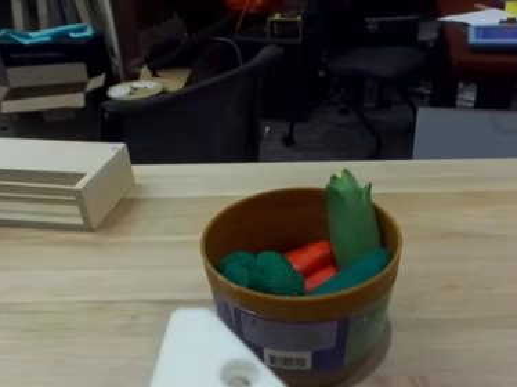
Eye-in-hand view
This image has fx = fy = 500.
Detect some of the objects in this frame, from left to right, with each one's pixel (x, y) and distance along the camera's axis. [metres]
cardboard box: [172, 80]; 2.993 m
black office chair: [214, 119]; 1.093 m
green toy broccoli: [268, 272]; 0.344 m
red toy vegetable: [307, 260]; 0.388 m
red toy vegetable: [315, 279]; 0.381 m
green toy leek: [353, 227]; 0.364 m
black office chair: [360, 47]; 2.806 m

